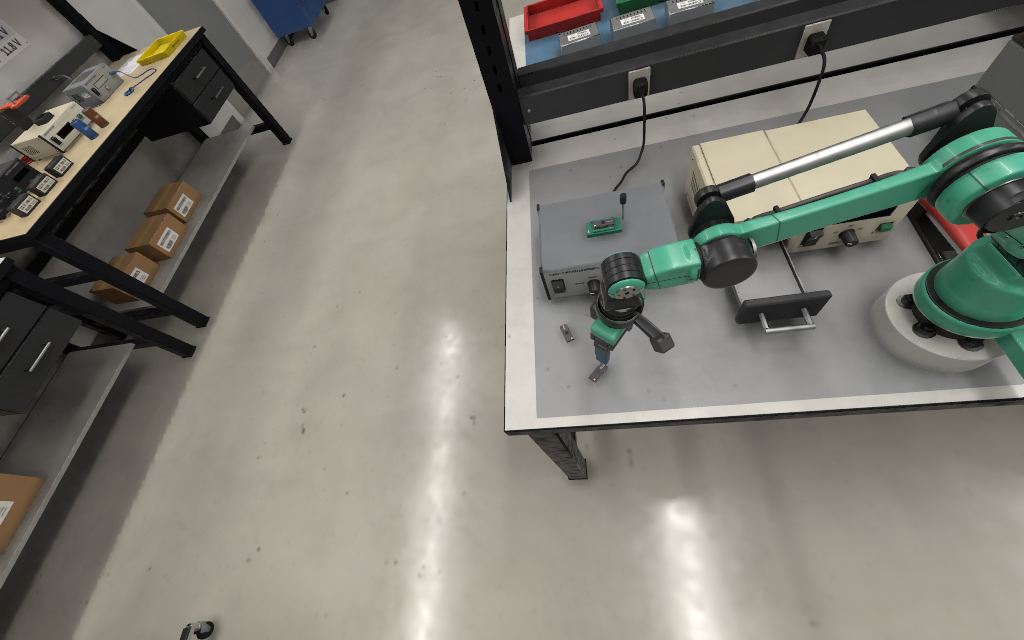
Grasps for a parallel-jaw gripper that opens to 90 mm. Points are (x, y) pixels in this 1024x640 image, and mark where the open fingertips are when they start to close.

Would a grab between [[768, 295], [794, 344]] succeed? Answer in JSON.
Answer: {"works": true}

